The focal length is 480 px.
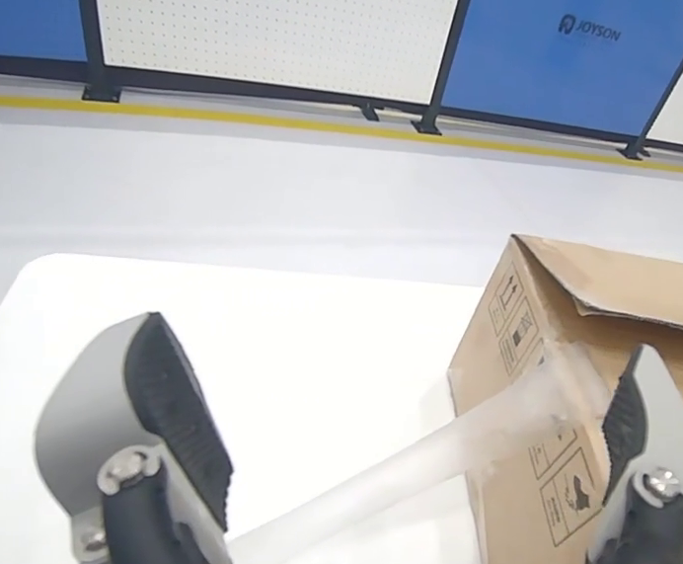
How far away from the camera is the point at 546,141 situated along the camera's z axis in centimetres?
277.1

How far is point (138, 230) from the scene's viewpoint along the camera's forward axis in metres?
1.54

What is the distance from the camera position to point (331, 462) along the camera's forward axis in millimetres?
356

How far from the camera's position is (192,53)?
2.17 metres

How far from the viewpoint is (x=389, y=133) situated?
2.42m

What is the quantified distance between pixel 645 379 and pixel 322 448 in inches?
11.74

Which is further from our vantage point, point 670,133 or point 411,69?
point 670,133

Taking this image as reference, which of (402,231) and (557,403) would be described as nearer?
(557,403)

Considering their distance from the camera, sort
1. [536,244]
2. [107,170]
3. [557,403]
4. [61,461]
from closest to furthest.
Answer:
[61,461] → [557,403] → [536,244] → [107,170]

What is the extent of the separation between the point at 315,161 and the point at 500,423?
192.9cm

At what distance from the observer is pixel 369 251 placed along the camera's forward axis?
164.4cm

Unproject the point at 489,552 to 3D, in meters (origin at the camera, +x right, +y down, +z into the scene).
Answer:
(0.100, 0.186, 0.298)

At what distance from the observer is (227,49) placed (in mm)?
2178

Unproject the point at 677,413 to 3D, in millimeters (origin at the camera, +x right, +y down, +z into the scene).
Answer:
(72, 28, 91)

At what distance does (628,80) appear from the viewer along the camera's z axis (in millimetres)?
2543

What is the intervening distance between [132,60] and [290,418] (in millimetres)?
2203

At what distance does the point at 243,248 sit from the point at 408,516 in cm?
130.2
